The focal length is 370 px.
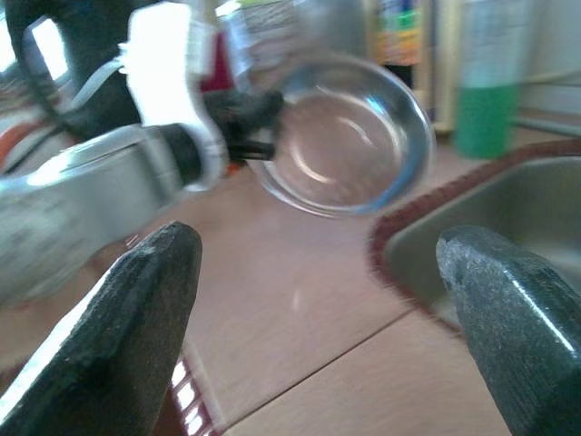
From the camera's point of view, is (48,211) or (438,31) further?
(438,31)

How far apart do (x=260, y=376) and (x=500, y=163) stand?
35.5 cm

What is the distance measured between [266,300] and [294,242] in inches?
2.72

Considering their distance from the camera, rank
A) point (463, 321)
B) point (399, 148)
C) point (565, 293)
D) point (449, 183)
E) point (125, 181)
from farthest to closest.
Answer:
point (449, 183) > point (399, 148) > point (125, 181) > point (463, 321) > point (565, 293)

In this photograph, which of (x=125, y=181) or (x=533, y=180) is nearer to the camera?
(x=125, y=181)

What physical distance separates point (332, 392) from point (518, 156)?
14.26 inches

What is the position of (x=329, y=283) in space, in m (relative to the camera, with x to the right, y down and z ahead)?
(0.031, 0.056, 0.290)

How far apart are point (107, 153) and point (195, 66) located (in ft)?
0.241

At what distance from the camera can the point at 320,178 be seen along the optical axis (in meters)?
0.306

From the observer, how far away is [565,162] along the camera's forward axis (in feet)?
1.355

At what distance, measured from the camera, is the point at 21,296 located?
180 mm

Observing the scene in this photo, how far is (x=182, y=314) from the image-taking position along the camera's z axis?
0.273 feet

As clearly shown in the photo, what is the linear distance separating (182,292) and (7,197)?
143 millimetres

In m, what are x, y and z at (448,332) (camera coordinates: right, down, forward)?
(0.101, 0.076, 0.231)

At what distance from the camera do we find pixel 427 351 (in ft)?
0.732

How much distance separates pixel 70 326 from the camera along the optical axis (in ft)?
0.195

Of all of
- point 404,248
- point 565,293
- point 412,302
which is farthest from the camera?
point 404,248

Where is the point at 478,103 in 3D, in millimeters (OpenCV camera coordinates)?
(204, -119, 392)

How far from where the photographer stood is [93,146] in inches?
7.87

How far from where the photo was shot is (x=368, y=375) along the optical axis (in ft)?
0.710

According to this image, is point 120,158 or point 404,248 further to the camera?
point 404,248

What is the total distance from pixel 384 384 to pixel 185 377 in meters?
0.127

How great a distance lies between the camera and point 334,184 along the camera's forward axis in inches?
11.99
